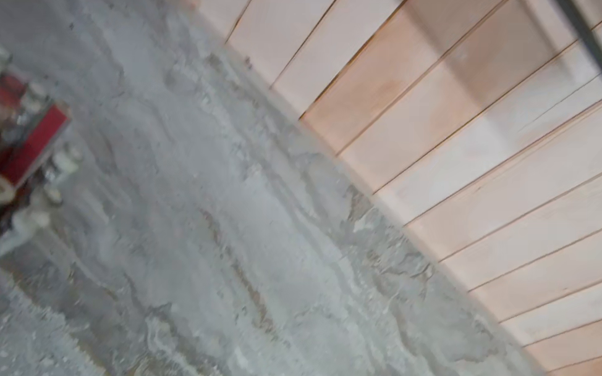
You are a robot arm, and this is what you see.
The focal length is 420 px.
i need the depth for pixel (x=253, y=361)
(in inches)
12.3 in.
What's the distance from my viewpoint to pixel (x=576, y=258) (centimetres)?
52.2 cm.
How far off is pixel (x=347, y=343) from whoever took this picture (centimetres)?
38.1 cm.
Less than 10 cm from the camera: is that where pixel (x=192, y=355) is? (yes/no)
No.
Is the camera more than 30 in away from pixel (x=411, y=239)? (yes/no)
No.
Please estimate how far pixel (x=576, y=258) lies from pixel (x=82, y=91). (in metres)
0.574 m.
